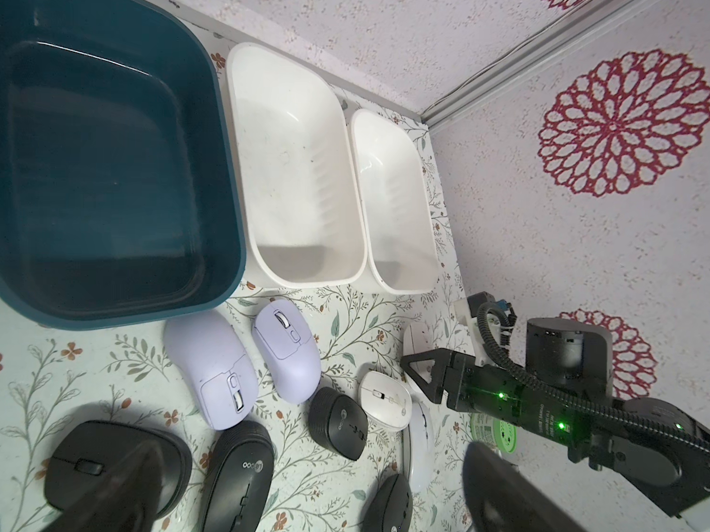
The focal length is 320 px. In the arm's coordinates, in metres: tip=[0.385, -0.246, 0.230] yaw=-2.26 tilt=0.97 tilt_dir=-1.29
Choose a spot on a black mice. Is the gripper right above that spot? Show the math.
Black mice: pixel (337, 417)
Spot straight below the gripper: (141, 405)
Error right in the image: about 0.193 m
Error up in the image: about -0.021 m
Image right, in the arm's axes = (cos(yaw), sin(yaw)) = (cos(-2.26), sin(-2.26)) = (-0.636, -0.772)
Image up, in the arm's axes = (-sin(yaw), cos(yaw)) = (0.772, -0.636)
Move = error right * image right + error up * image up = 0.193 * (-0.636, -0.772) + (-0.021) * (0.772, -0.636) = (-0.139, -0.136) m
Goal = tip + move = (0.385, -0.246) + (-0.139, -0.136) = (0.246, -0.382) m
Distance to move = sqrt((-0.139)^2 + (-0.136)^2) = 0.194 m
Lined up (within 0.02 m)? 0.194 >= 0.02, so no
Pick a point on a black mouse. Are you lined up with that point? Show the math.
Black mouse: pixel (242, 459)
Spot straight below the gripper: (141, 405)
Error right in the image: about 0.080 m
Error up in the image: about -0.045 m
Image right, in the arm's axes = (cos(yaw), sin(yaw)) = (cos(-2.26), sin(-2.26)) = (-0.636, -0.772)
Image up, in the arm's axes = (-sin(yaw), cos(yaw)) = (0.772, -0.636)
Move = error right * image right + error up * image up = 0.080 * (-0.636, -0.772) + (-0.045) * (0.772, -0.636) = (-0.086, -0.033) m
Goal = tip + move = (0.385, -0.246) + (-0.086, -0.033) = (0.299, -0.279) m
Distance to move = sqrt((-0.086)^2 + (-0.033)^2) = 0.092 m
Lined up (within 0.02 m)? 0.092 >= 0.02, so no
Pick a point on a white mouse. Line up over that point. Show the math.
White mouse: pixel (384, 397)
Spot straight below the gripper: (141, 405)
Error right in the image: about 0.292 m
Error up in the image: about -0.005 m (measured parallel to the ground, though from here the point appears above the landing spot)
Image right, in the arm's axes = (cos(yaw), sin(yaw)) = (cos(-2.26), sin(-2.26)) = (-0.636, -0.772)
Image up, in the arm's axes = (-sin(yaw), cos(yaw)) = (0.772, -0.636)
Move = error right * image right + error up * image up = 0.292 * (-0.636, -0.772) + (-0.005) * (0.772, -0.636) = (-0.190, -0.222) m
Goal = tip + move = (0.385, -0.246) + (-0.190, -0.222) = (0.195, -0.468) m
Distance to move = sqrt((-0.190)^2 + (-0.222)^2) = 0.292 m
Lined up before moving (within 0.02 m)? 0.292 >= 0.02, so no
